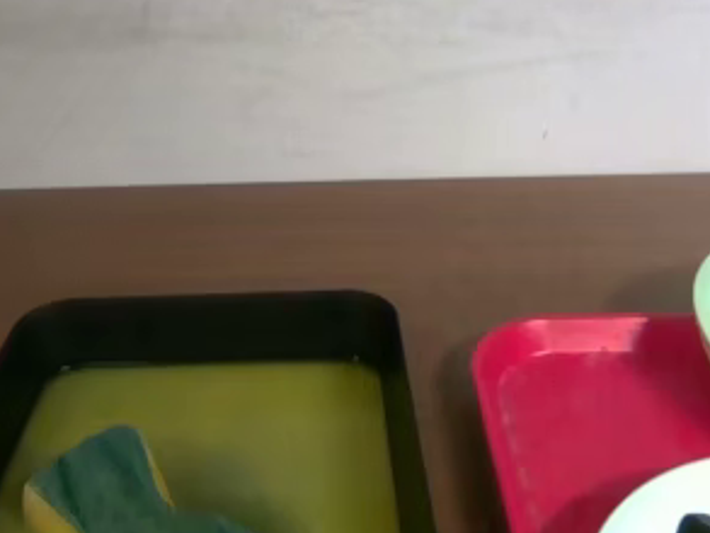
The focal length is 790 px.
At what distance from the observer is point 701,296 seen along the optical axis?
1.302ft

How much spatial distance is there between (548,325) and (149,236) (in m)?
0.287

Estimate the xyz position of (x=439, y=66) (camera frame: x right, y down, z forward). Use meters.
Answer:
(0.060, -0.146, 0.586)

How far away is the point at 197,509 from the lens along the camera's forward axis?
317 mm

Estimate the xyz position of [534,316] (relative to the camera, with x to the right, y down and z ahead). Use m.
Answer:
(0.101, 0.029, 0.461)

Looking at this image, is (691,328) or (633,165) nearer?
(691,328)

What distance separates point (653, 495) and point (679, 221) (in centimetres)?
30.1

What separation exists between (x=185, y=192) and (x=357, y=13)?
19.1 centimetres

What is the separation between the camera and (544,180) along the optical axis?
62.6cm

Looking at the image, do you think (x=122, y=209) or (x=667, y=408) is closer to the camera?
(x=667, y=408)

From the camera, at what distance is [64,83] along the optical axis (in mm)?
587

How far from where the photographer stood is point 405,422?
1.095 ft

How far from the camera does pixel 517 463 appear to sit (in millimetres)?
346

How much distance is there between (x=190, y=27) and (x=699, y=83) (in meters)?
0.373

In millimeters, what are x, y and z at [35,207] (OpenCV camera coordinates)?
(-253, -47, 603)

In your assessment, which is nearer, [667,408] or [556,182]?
[667,408]

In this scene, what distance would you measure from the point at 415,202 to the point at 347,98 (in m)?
0.094

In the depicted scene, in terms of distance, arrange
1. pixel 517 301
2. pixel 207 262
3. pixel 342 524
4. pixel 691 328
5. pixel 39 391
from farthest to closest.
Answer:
pixel 207 262 > pixel 517 301 > pixel 691 328 > pixel 39 391 > pixel 342 524

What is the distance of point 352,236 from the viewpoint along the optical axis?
0.547 metres

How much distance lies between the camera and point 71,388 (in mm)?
385

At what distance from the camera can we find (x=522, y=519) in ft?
1.037

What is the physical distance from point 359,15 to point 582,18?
0.514 ft

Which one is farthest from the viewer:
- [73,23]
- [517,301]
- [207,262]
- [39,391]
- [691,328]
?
[73,23]
